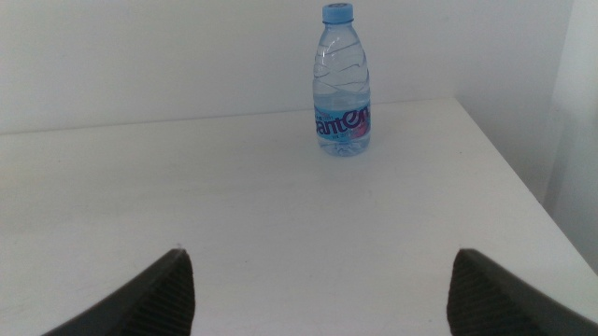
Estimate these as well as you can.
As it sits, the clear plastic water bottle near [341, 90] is 15.9 cm tall.
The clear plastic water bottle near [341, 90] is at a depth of 45.4 cm.
